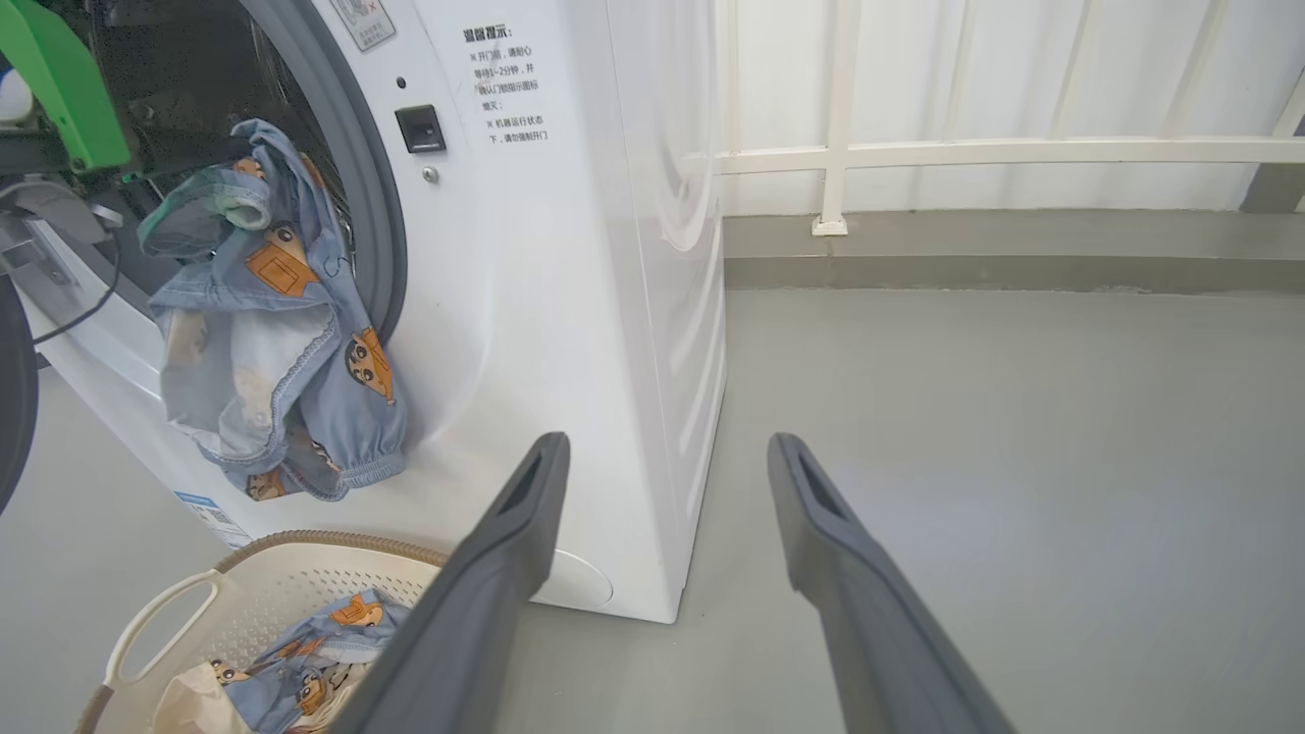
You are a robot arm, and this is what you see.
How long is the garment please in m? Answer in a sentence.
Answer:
I'd say 0.228 m.
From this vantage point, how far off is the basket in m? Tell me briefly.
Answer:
Close to 0.480 m.
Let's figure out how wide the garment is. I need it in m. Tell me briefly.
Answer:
Just about 0.123 m.
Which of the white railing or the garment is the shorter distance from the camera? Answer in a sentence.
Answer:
That would be the garment.
